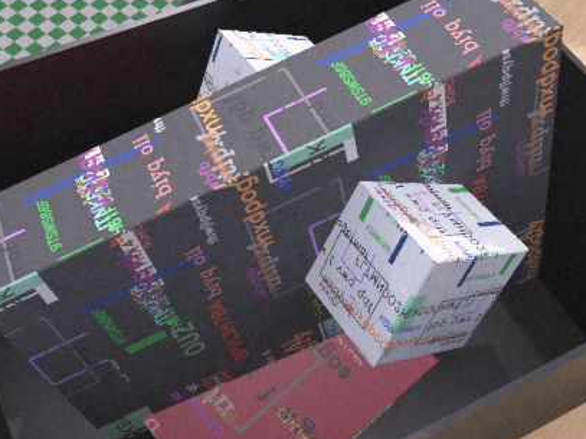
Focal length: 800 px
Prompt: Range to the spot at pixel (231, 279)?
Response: 390 mm

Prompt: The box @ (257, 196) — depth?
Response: 355 mm

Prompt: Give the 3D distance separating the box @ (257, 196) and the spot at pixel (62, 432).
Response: 254 mm

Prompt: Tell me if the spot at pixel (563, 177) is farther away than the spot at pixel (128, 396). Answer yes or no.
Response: Yes

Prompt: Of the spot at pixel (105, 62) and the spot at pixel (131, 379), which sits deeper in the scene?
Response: The spot at pixel (105, 62)

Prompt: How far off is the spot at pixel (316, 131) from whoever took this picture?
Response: 349 mm

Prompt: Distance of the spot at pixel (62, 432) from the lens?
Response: 508 mm

